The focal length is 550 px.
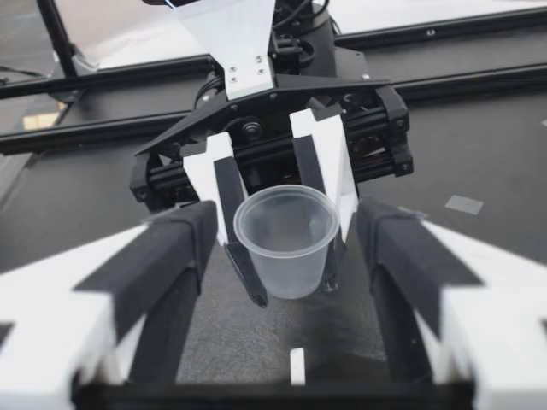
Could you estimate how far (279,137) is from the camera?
0.969ft

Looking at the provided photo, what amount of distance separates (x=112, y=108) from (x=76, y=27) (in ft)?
0.494

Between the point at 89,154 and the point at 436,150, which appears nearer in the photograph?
the point at 436,150

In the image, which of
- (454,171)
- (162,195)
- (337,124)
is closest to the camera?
(337,124)

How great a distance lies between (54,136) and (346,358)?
47.8 centimetres

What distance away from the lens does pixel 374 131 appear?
288 millimetres

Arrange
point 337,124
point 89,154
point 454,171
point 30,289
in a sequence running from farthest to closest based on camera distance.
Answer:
point 89,154 → point 454,171 → point 337,124 → point 30,289

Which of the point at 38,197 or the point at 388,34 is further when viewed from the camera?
the point at 388,34

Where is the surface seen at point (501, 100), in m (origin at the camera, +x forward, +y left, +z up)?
(0.626, -0.265, 0.130)

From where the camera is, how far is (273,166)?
298mm

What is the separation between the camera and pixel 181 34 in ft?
2.789

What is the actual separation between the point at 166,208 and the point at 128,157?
0.339 meters

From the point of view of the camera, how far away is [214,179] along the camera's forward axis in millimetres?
275

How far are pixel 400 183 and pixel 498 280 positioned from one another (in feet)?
1.524

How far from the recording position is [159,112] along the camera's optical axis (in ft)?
2.345

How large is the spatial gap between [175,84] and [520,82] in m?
0.453

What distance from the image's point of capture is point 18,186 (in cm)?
61.7

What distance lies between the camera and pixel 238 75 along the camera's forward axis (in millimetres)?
300

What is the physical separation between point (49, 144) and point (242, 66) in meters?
0.454

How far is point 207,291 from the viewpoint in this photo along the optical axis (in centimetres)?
44.5

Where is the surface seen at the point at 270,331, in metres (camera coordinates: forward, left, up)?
(0.401, 0.000, -0.088)

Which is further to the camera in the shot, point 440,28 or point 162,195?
point 440,28

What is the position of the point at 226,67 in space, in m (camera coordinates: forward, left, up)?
(0.307, 0.025, 0.082)
